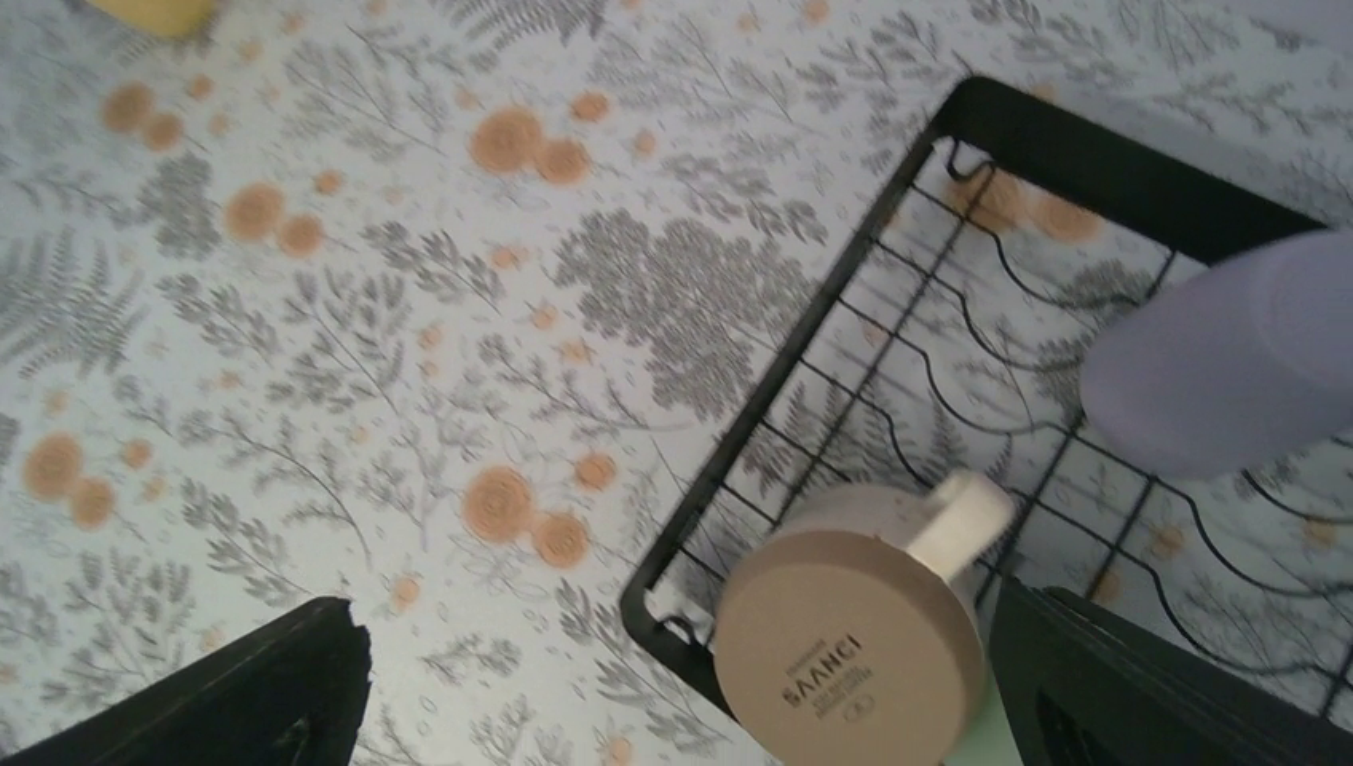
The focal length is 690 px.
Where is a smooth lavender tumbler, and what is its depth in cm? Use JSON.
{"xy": [1219, 371], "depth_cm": 22.3}
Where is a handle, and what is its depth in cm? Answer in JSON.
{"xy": [970, 506], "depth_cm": 22.5}
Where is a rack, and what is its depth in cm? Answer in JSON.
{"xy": [918, 383], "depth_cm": 34.5}
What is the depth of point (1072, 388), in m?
0.33
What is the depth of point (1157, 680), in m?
0.07
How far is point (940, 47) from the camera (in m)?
0.39
